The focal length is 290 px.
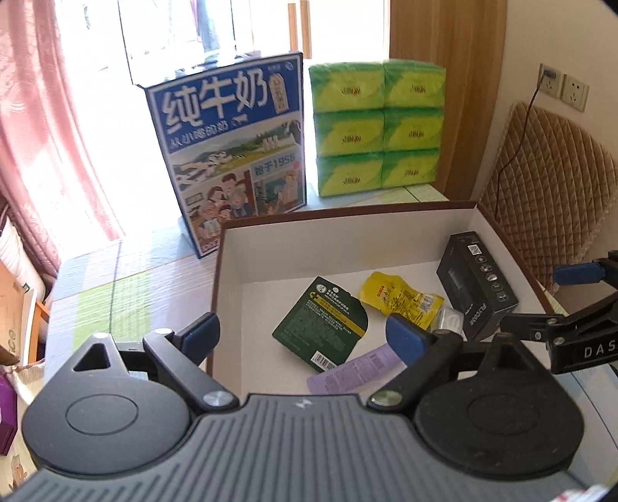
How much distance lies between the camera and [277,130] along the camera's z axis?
40.0cm

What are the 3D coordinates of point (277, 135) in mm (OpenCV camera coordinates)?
(-44, -167, 406)

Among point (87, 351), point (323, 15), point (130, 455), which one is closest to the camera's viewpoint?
point (130, 455)

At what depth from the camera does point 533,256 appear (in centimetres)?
70.9

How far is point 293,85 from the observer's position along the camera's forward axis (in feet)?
1.209

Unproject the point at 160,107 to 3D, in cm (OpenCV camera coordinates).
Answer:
(-16.9, -16.2, 27.3)

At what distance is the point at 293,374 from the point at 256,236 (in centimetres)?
17.0

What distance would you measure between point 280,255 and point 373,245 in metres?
0.124

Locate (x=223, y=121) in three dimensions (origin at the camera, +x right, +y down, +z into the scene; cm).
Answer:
(-10.8, -16.3, 33.9)

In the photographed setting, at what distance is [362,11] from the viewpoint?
490 millimetres

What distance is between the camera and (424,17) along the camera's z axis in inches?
17.72

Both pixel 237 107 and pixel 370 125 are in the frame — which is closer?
pixel 237 107

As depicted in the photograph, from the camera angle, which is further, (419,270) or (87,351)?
(419,270)

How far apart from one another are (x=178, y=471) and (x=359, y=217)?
1.087 feet

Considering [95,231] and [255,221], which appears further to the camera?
[95,231]

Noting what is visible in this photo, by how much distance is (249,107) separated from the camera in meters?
0.349

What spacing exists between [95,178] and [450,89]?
55.08 inches

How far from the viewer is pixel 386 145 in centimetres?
50.3

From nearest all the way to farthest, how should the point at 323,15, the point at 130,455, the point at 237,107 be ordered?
the point at 130,455 → the point at 237,107 → the point at 323,15

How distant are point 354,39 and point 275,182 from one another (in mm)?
441

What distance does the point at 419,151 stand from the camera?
523 millimetres

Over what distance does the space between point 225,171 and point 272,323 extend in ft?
0.711

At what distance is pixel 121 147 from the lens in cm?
105.1
